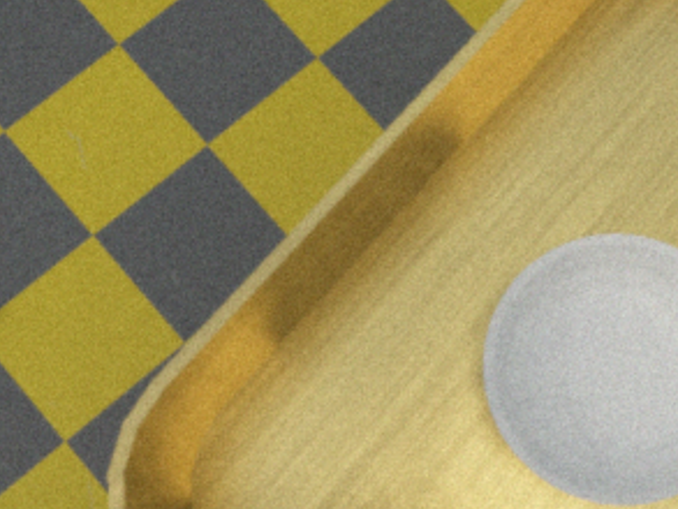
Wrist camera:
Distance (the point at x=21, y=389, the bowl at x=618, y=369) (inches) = 6.9
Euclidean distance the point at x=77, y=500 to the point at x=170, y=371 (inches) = 2.8
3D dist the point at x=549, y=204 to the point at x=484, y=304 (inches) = 1.5
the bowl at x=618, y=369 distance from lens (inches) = 8.4
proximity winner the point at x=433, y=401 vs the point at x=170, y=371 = point at x=170, y=371
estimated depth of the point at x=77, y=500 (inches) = 9.2
